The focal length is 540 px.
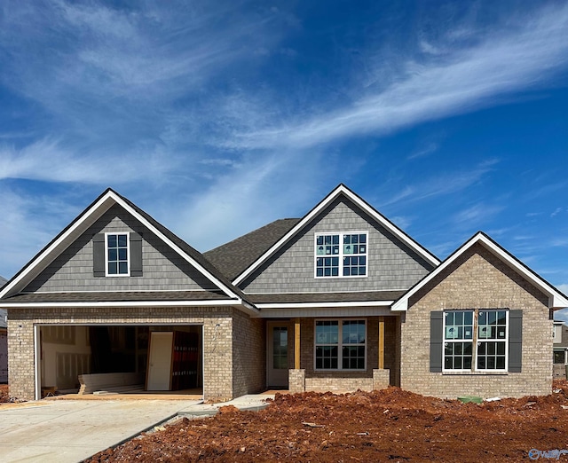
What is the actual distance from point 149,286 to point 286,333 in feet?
18.0

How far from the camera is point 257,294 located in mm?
17844

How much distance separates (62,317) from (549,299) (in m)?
13.8

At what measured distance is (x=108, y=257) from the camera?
631 inches

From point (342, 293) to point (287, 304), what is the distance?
2039 millimetres

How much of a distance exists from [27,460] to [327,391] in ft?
32.2

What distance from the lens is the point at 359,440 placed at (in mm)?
9758

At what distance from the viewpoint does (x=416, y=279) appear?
17188mm

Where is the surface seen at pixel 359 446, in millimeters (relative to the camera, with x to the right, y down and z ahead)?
(1298, 3681, 9273)

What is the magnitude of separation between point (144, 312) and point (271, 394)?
15.4ft

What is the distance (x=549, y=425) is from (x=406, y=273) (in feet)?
22.0

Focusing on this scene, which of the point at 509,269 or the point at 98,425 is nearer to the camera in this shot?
the point at 98,425

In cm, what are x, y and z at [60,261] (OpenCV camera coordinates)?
(-665, 89, 1614)

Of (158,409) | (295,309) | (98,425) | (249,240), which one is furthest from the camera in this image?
(249,240)

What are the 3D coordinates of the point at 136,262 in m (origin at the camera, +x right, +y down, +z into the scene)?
(-4.32, 0.90, 15.85)

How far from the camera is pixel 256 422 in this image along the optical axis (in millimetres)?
11555

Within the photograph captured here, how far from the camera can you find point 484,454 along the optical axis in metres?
8.79

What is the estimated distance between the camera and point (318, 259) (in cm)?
1780

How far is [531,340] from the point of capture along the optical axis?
15195 millimetres

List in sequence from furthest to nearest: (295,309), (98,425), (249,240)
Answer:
(249,240)
(295,309)
(98,425)

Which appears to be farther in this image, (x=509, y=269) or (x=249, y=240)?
(x=249, y=240)

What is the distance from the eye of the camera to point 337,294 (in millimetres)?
17172

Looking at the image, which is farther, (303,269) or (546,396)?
(303,269)
